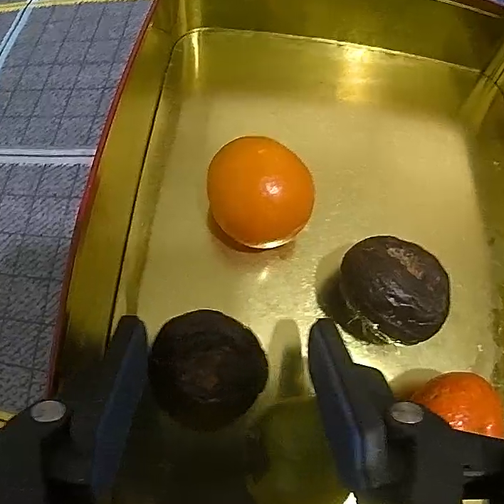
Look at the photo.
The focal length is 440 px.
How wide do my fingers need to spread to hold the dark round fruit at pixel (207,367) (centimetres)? 3.5 cm
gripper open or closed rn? The gripper is open.
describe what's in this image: A black two-fingered gripper is over a shiny gold tray holding two orange fruits, two dark wrinkled round objects and a greenish round one, with a grey checked cloth outside the tray.
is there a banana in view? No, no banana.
